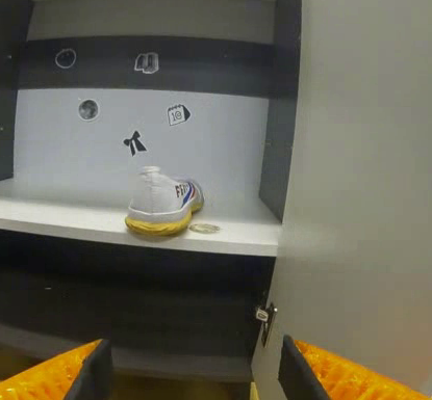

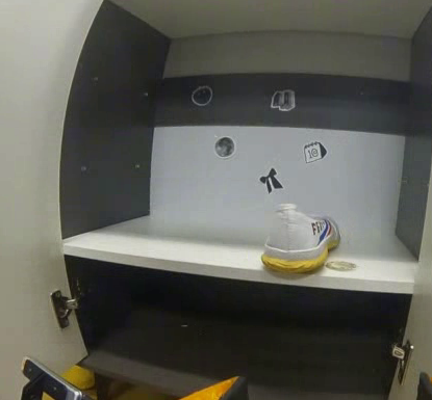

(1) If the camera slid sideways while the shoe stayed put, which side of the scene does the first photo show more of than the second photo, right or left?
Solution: right
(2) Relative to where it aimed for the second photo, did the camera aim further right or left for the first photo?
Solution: right
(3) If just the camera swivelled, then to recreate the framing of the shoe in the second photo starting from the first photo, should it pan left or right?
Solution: left
